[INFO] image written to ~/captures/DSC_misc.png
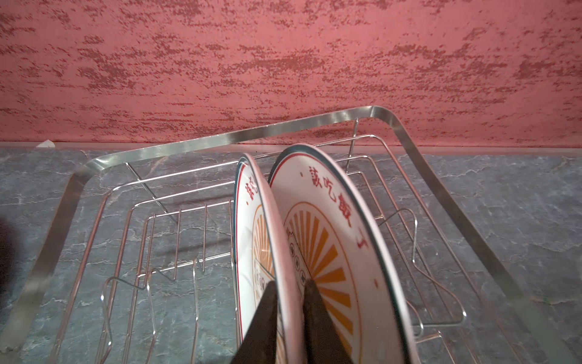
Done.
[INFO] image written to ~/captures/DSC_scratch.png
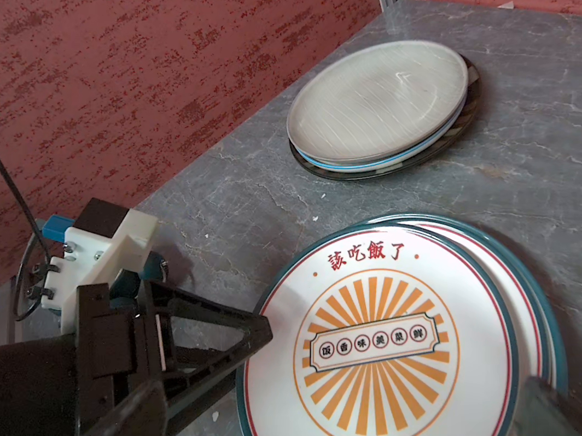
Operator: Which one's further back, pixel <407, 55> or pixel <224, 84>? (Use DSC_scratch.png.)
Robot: pixel <224, 84>
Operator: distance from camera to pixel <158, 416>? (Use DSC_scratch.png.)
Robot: about 10.3 cm
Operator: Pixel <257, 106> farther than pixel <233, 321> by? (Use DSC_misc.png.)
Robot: about 8.4 cm
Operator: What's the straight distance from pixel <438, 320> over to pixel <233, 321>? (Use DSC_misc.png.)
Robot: about 21.2 cm
